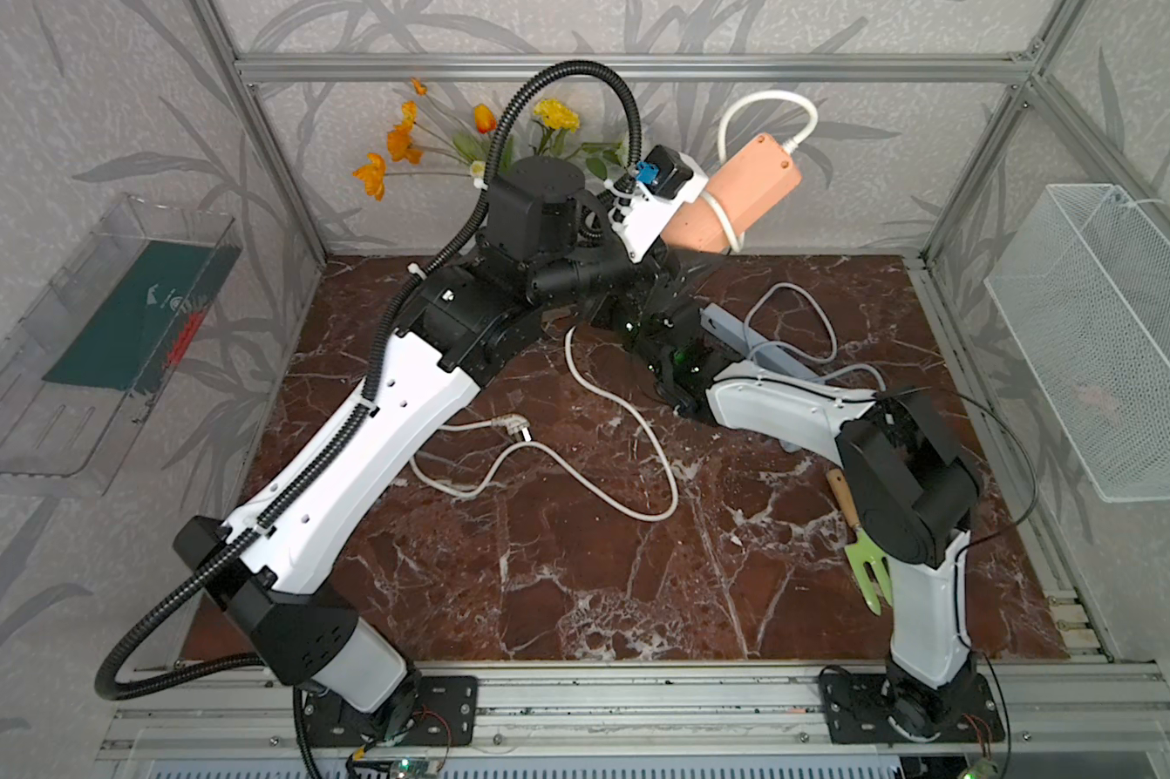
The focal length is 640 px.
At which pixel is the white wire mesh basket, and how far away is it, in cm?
(1165, 404), 62.6 cm
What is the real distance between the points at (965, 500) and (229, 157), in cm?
105.8
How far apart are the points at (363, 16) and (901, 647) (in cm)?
103.2
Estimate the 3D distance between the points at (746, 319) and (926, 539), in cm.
58.2
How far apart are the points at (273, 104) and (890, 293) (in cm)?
110.1
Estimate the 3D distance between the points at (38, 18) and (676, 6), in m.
0.742
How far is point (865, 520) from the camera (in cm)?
54.9
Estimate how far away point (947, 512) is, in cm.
52.7
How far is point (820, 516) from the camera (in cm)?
90.8
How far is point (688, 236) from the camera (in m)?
0.584
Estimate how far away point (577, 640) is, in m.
0.804
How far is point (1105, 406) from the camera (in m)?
0.768
